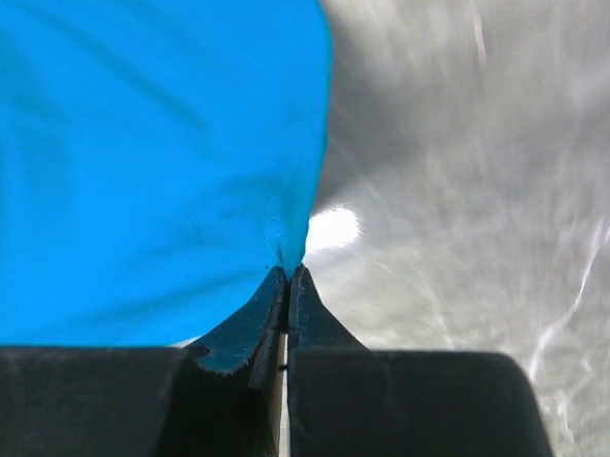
Operator: Give me the depth of the spot at column 355, row 138.
(A) 219 mm
(B) 142 mm
Robot: (A)
Operator: Along the viewing direction, how far away is the spot at column 473, row 30?
(A) 383 mm
(B) 189 mm
(C) 46 mm
(D) 93 mm
Robot: (B)
Operator: Judge whether the spot at column 6, row 124 lies more than 100 mm away from the camera.
(A) Yes
(B) No
Robot: (A)
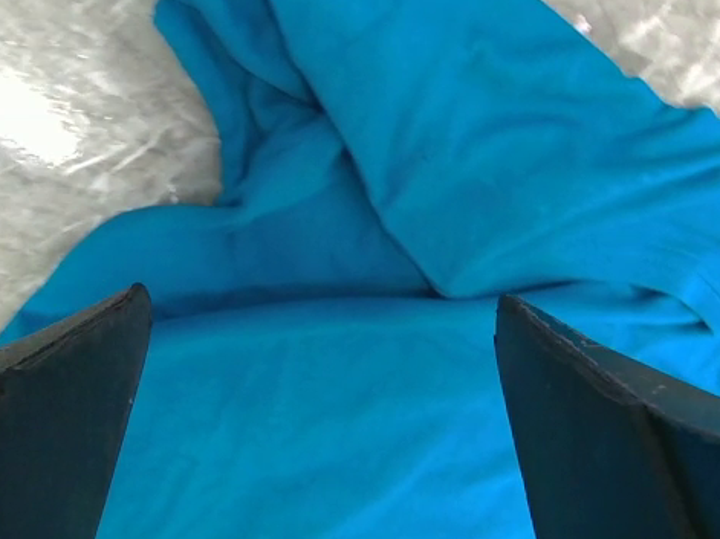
Operator: Give me the depth of the spot at column 442, row 67.
(A) 642 mm
(B) 382 mm
(C) 135 mm
(D) 227 mm
Robot: (D)
Operator: Along the viewing direction, how far away is the spot at column 603, row 248?
(A) 615 mm
(B) 290 mm
(C) 137 mm
(D) 65 mm
Robot: (B)
Operator: Judge whether the spot at column 286, row 193 lies more than 600 mm away from the camera.
(A) Yes
(B) No
Robot: (B)
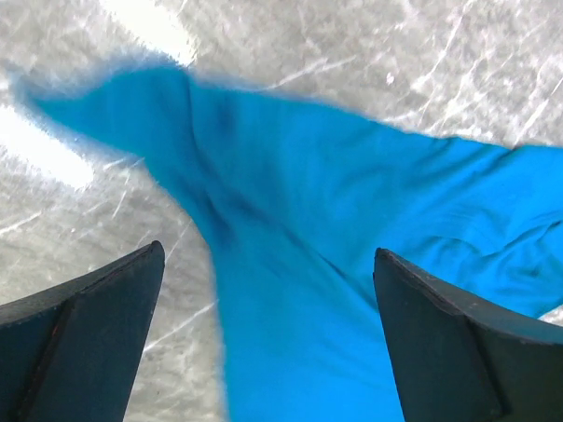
Operator: Give me the depth of the spot at column 27, row 294.
(A) 131 mm
(B) 241 mm
Robot: (B)
Operator: Along the viewing direction, how far away is the spot at column 283, row 152?
(A) 385 mm
(B) 125 mm
(C) 182 mm
(D) 265 mm
Robot: (D)
Operator: Judge whether the spot at column 484, row 354 lies more than 100 mm away from the camera.
(A) Yes
(B) No
Robot: (B)
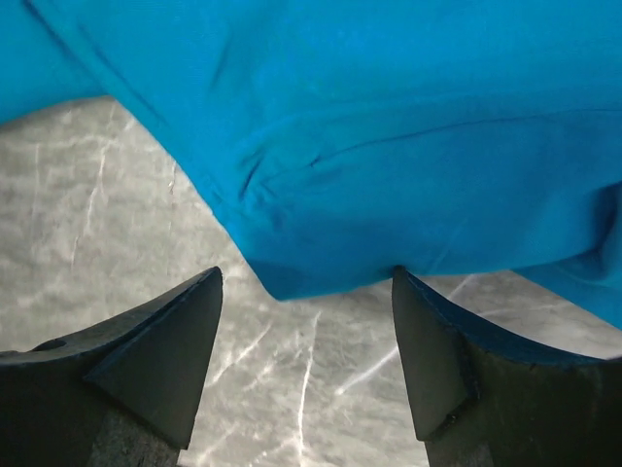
Operator: Give me the depth of the spot at column 395, row 308.
(A) 215 mm
(B) 141 mm
Robot: (B)
Operator: Along the viewing direction, how far away is the spot at column 87, row 126?
(A) 163 mm
(B) 277 mm
Robot: (A)
Operator: Judge whether the spot at column 251, row 251 lies more than 400 mm away from the camera.
(A) Yes
(B) No
Robot: (B)
